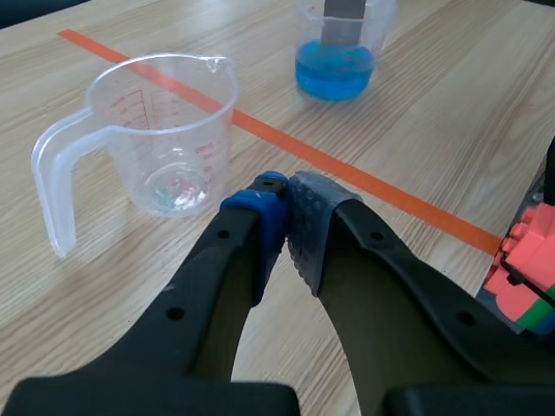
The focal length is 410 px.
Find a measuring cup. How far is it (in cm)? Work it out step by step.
Location: (158, 109)
Edge pixels: (113, 67), (161, 214)
Size in the image = √((161 - 113)² + (214 - 67)²) = 155 px
Real size ≈ 10.4 cm
Distance from the camera = focal length × real size / size in the image = 410 × 10.4 / 155 = 27.5 cm
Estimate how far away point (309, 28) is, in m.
0.360
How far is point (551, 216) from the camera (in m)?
0.244
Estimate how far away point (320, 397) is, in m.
0.204
